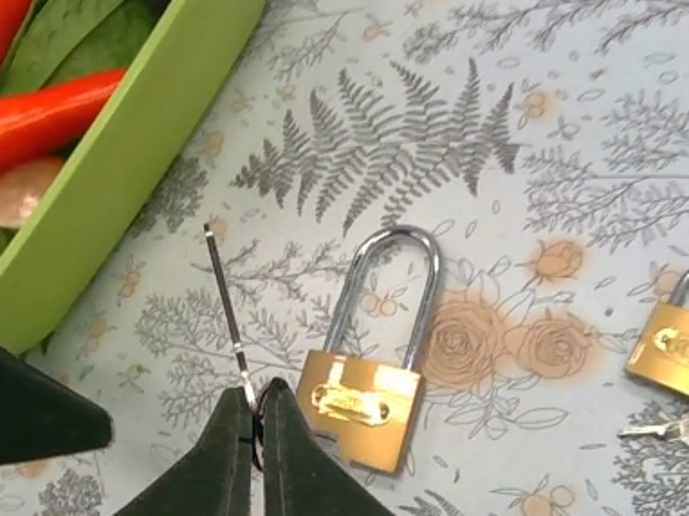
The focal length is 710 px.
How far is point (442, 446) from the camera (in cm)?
30.8
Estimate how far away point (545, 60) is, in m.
0.34
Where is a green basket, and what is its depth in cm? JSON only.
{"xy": [116, 166], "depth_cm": 37.8}
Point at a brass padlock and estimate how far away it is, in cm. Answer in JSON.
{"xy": [358, 401], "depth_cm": 31.5}
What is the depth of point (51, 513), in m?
0.40
